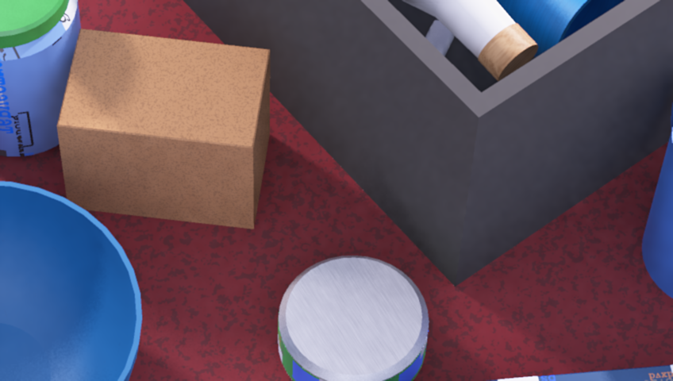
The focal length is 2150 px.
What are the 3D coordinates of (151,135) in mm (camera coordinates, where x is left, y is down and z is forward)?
(104, -31, 1217)

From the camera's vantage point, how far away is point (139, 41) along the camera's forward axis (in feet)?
4.11

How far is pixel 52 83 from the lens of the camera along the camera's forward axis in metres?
1.26

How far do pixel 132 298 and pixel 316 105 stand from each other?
0.607 ft

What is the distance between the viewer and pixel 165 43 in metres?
1.25

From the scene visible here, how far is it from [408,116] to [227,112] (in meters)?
0.11

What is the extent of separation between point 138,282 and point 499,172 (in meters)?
0.23

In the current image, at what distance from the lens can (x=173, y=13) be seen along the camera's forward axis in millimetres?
1375

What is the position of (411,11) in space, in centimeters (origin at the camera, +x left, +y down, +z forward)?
(-4.8, -11.5, 137.7)

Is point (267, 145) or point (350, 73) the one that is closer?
point (350, 73)

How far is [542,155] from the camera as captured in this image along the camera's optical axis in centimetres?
121.6

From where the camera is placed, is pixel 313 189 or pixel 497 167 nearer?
pixel 497 167

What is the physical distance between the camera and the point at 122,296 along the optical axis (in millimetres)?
1202

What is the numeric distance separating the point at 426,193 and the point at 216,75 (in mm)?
139

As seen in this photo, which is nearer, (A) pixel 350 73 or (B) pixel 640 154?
(A) pixel 350 73

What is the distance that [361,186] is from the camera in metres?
1.30

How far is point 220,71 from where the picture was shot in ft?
4.08
